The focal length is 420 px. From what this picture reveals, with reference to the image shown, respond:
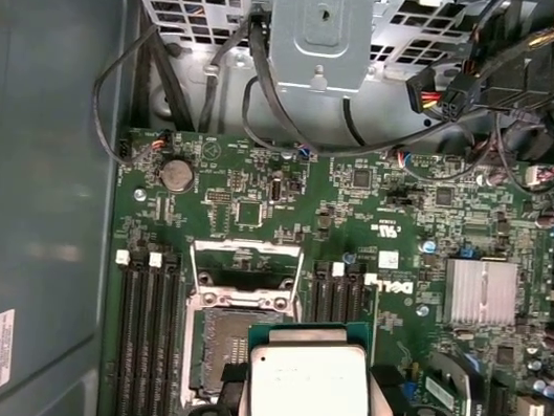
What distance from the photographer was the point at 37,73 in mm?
174

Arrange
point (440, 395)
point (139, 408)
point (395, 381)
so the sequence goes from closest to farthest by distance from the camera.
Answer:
1. point (395, 381)
2. point (440, 395)
3. point (139, 408)

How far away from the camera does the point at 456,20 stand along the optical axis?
0.227 metres

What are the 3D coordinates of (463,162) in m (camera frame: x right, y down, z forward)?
(0.130, -0.031, 0.286)

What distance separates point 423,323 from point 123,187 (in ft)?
0.731

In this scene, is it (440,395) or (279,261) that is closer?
(440,395)

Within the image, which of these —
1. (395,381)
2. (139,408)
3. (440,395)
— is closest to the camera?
(395,381)

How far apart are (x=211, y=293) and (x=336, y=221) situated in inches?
3.78

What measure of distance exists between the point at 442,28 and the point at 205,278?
211 mm

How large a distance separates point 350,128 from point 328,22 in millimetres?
96

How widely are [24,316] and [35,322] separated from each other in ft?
0.035

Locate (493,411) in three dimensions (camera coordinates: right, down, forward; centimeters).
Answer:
(14.7, 13.8, 27.4)

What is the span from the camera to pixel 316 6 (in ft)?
0.658

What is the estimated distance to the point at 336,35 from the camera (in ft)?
0.659

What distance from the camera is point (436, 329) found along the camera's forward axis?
281 millimetres

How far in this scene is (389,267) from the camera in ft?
0.921

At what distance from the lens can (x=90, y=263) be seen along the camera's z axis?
0.249 m

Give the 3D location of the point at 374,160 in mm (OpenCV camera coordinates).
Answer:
(67, -32, 284)

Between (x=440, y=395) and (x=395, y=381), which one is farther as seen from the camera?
(x=440, y=395)

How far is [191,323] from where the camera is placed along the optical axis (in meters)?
0.272

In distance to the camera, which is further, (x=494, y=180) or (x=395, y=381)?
(x=494, y=180)

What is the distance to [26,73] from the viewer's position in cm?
16.6

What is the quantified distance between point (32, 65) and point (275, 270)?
17.7 centimetres
